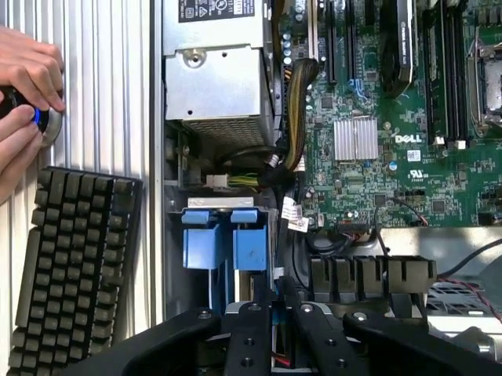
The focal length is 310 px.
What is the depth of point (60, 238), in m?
0.357
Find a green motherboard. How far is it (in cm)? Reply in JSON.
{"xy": [449, 180], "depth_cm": 31.7}
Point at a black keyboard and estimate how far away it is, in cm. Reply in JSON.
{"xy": [81, 248], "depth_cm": 35.7}
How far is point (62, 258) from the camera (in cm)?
35.6
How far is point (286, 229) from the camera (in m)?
0.274
